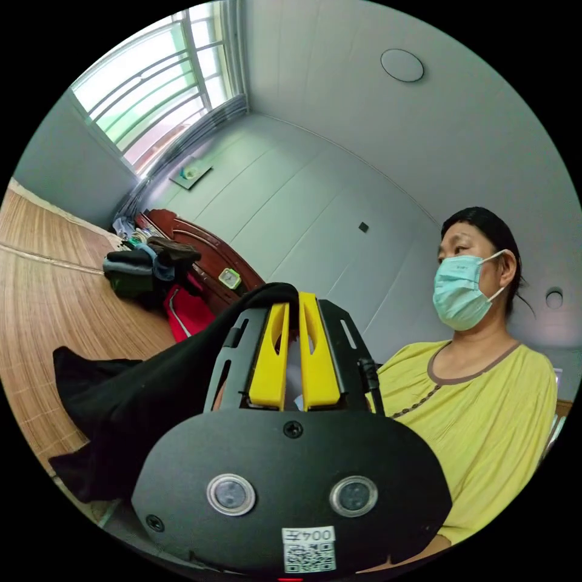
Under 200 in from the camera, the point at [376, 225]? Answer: yes
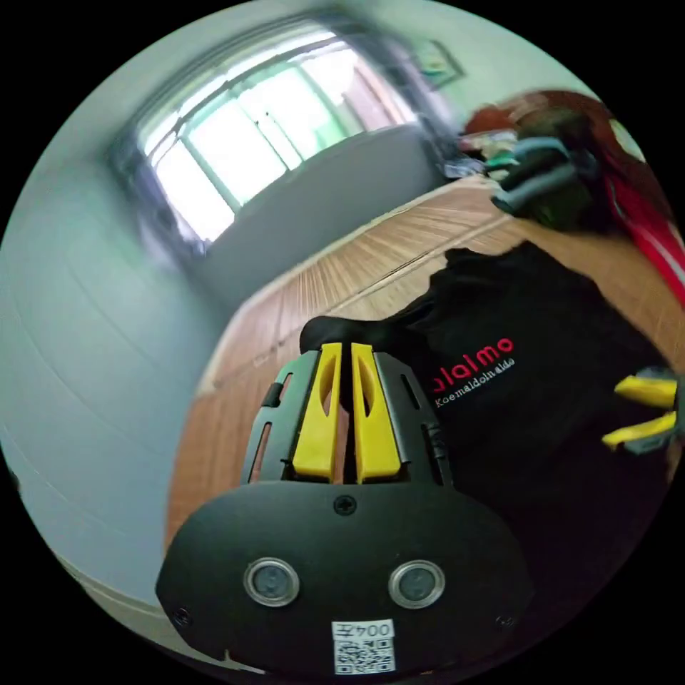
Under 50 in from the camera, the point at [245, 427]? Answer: yes
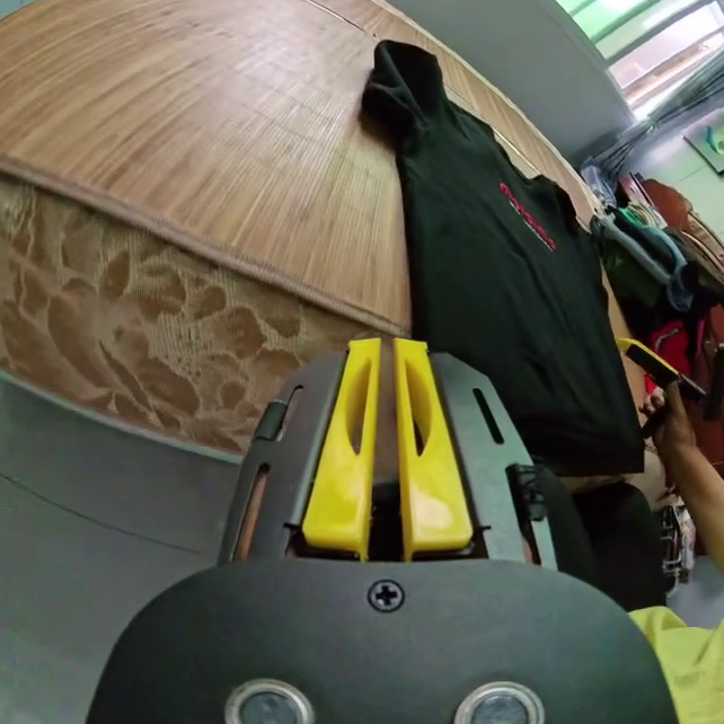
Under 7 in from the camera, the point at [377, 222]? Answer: no
